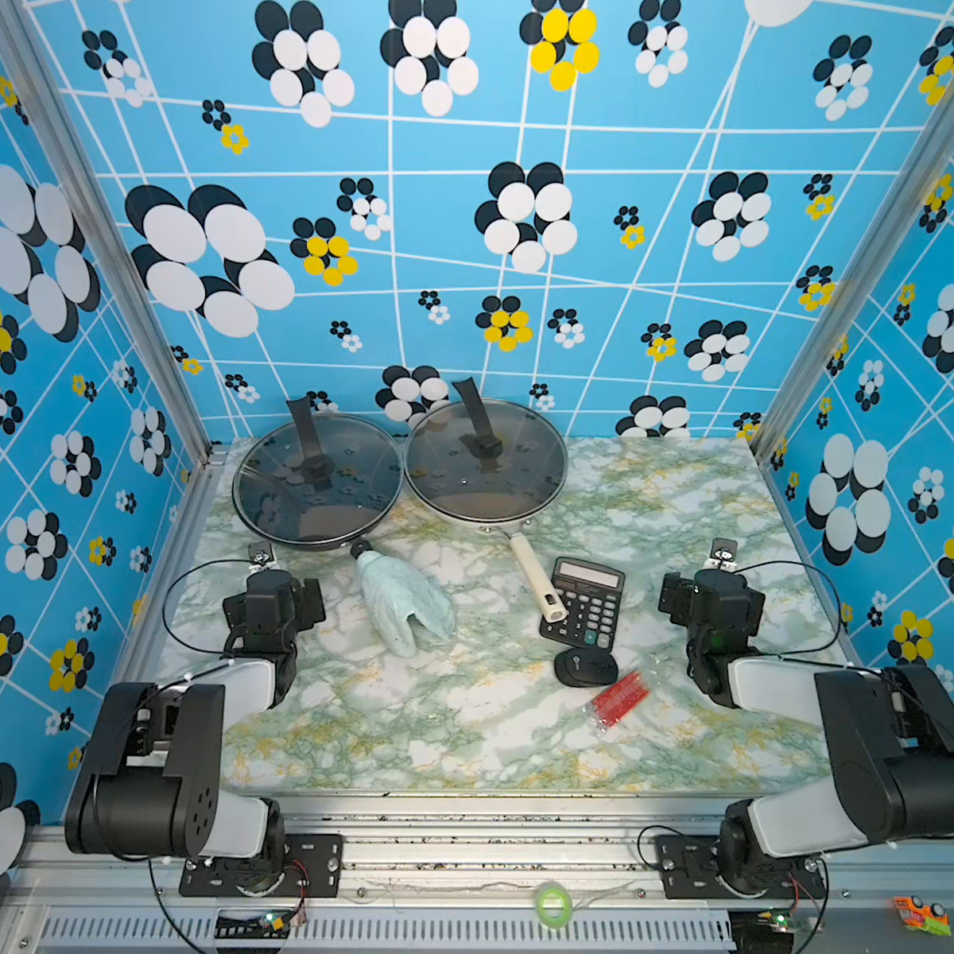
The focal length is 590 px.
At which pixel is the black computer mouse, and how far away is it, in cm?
(582, 666), 89.5 cm
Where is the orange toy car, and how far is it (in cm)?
(914, 913), 69.8 cm
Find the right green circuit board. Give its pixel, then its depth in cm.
(757, 928), 71.3 cm
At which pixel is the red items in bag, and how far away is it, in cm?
(614, 703), 87.8 cm
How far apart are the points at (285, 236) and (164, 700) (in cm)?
72.9
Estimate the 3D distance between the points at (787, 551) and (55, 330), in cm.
123.8
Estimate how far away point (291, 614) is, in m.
0.762
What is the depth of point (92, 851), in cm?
43.0
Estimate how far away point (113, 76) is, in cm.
76.0
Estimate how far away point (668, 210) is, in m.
0.897
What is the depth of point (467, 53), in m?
0.753
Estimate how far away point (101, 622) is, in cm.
93.1
